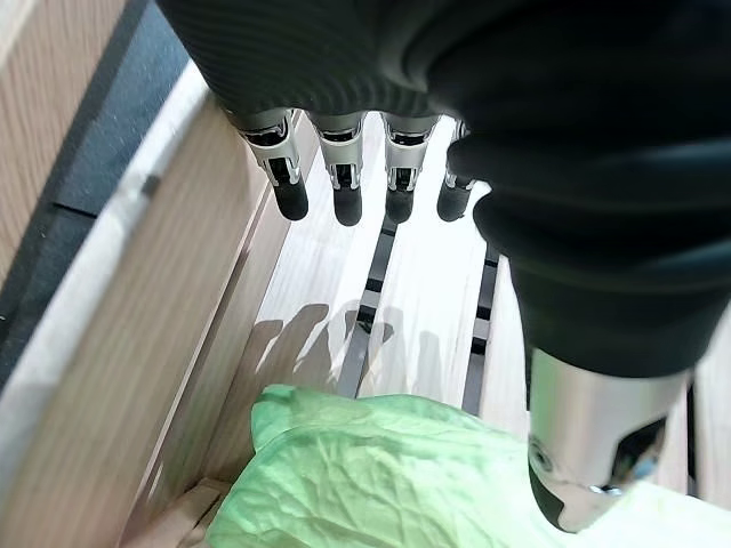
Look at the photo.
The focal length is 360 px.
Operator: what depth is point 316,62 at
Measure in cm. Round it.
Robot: Point 316,62 sits about 7cm away.
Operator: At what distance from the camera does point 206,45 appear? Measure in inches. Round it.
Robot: It's about 3in away.
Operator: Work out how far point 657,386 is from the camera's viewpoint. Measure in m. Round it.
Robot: Maybe 0.06m.
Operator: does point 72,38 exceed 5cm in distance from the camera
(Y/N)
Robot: Y
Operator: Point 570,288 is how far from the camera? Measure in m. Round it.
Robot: I'd say 0.06m.
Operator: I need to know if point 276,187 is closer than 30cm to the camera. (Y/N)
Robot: Y
